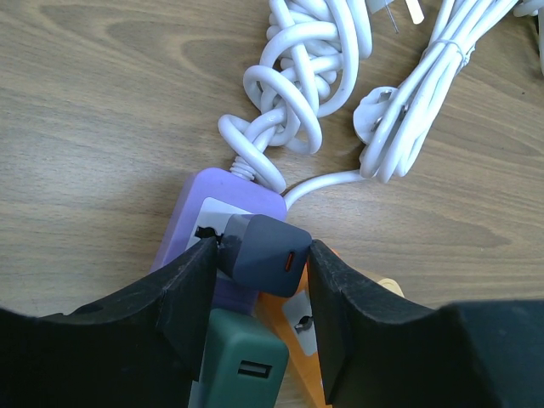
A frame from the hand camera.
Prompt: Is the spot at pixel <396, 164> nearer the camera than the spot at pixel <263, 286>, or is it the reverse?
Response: the spot at pixel <263, 286>

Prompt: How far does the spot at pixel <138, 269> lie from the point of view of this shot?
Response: approximately 0.171 m

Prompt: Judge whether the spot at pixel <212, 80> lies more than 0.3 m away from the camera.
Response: no

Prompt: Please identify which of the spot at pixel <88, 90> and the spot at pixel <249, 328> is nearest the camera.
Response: the spot at pixel <249, 328>

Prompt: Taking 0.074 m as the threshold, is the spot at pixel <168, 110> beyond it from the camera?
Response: yes

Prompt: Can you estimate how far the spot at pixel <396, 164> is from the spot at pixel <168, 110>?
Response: approximately 0.125 m

